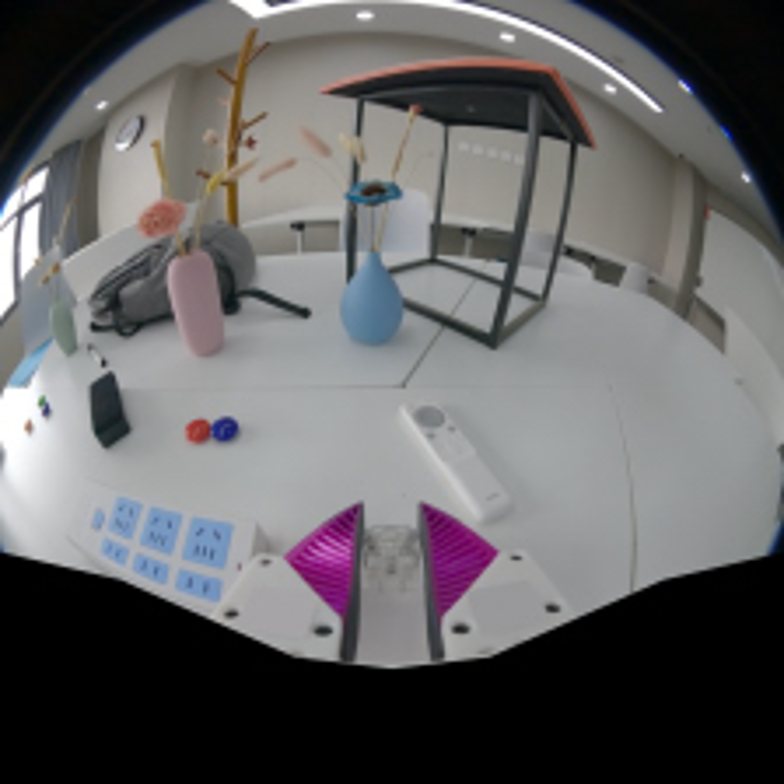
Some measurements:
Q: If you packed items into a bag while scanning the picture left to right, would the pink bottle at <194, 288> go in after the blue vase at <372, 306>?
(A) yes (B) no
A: B
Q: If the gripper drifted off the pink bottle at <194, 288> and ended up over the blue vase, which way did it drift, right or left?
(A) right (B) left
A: A
